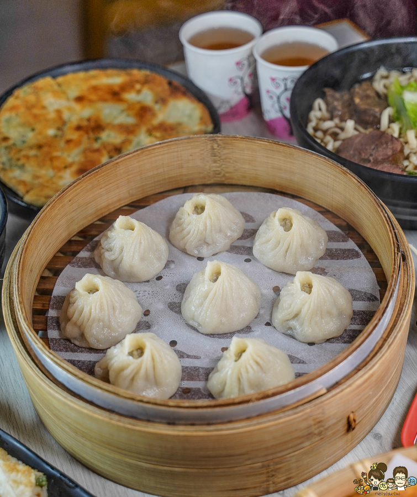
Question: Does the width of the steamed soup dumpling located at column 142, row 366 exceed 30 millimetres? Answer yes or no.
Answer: yes

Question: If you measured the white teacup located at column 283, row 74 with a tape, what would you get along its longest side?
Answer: around 83 millimetres

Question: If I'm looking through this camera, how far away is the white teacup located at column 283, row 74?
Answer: around 586 millimetres

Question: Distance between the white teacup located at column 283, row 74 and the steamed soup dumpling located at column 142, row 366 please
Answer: around 269 millimetres

